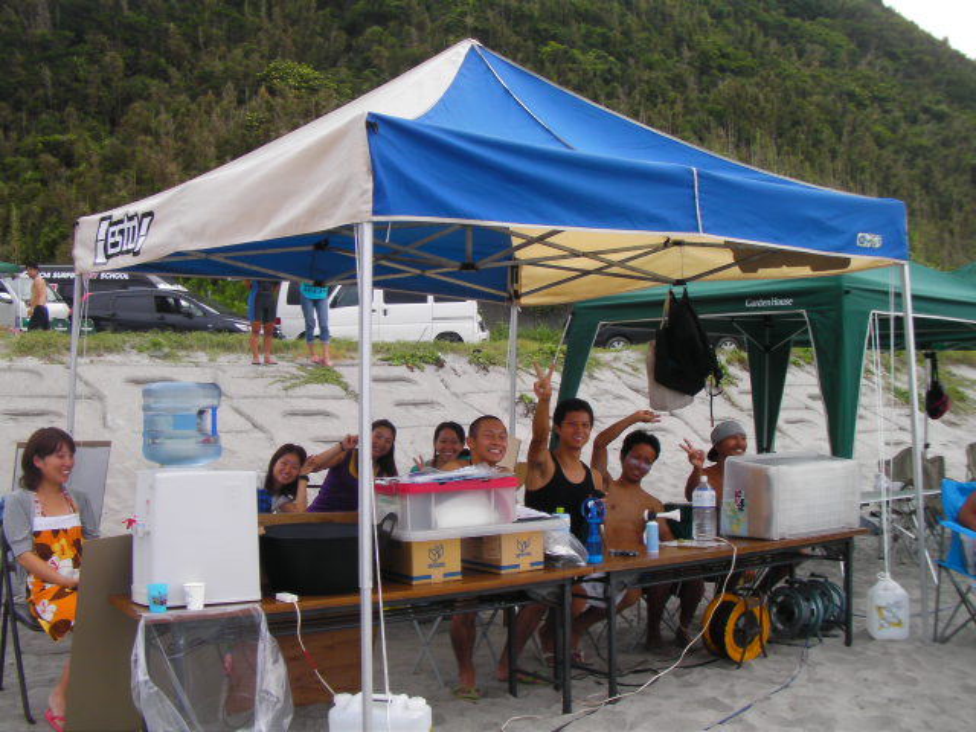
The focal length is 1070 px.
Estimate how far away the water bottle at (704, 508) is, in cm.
510.0
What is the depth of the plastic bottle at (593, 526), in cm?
448.2
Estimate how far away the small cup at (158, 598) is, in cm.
359.0
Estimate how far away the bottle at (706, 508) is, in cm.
510.0
